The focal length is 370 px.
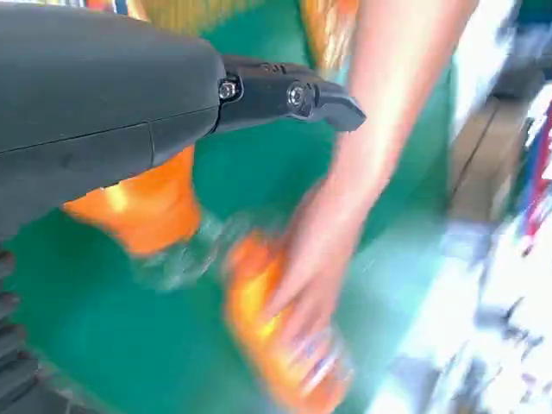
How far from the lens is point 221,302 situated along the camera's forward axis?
1.133ft

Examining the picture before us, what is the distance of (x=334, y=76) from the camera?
1.288 feet

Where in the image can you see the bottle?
(153, 208)

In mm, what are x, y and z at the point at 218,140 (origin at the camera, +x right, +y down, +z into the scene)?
(-47, -54, 298)

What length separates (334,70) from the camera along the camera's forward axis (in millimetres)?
390

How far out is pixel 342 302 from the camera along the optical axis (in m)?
0.56

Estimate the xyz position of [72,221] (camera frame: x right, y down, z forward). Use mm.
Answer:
(-124, 9, 219)

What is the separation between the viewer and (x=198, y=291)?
0.32 meters

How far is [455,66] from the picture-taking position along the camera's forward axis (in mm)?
697

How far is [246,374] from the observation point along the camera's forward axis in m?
0.41

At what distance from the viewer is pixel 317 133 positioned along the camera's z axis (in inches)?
15.84
